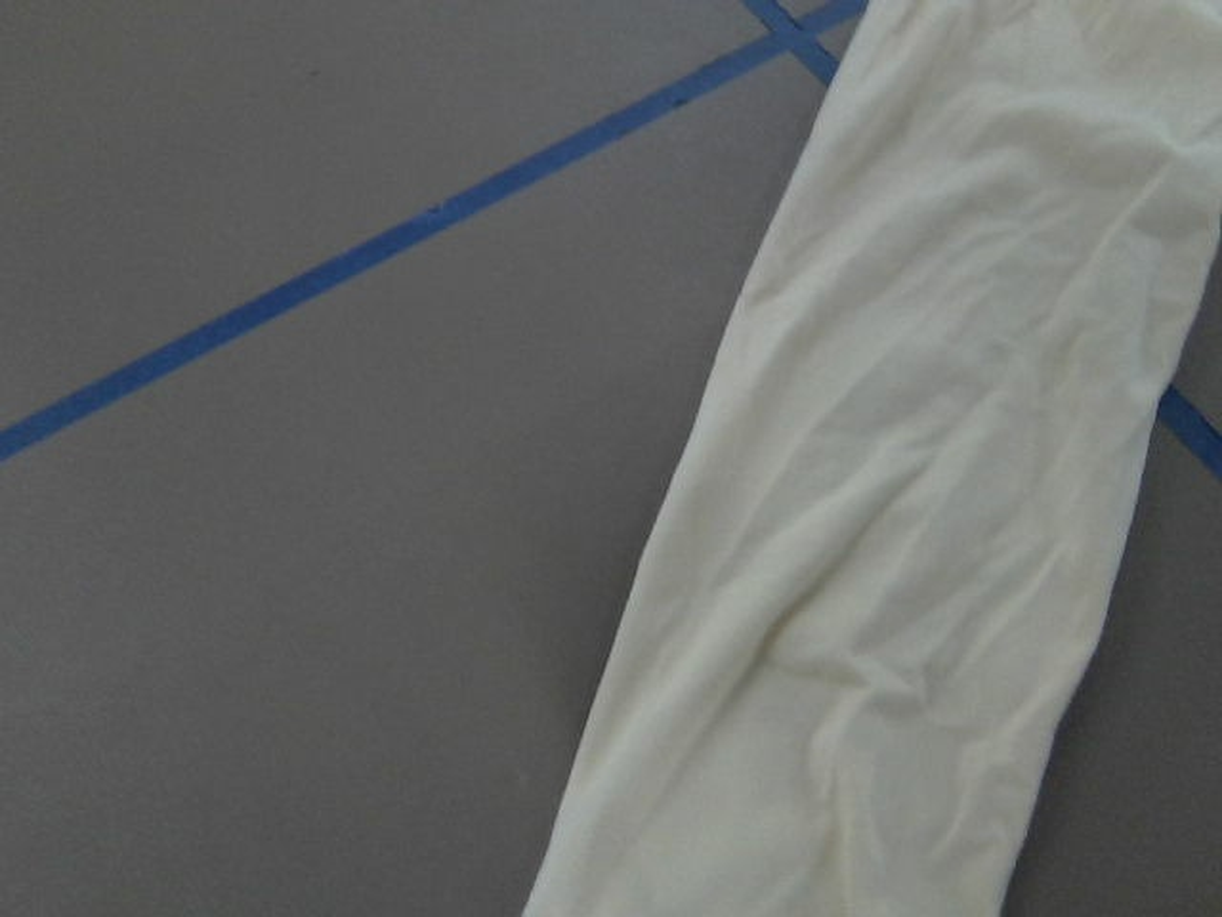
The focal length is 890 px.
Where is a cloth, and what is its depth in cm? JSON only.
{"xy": [863, 616], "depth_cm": 21.5}
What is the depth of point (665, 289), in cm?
26.2
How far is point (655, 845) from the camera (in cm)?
20.0
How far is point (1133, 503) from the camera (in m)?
0.223
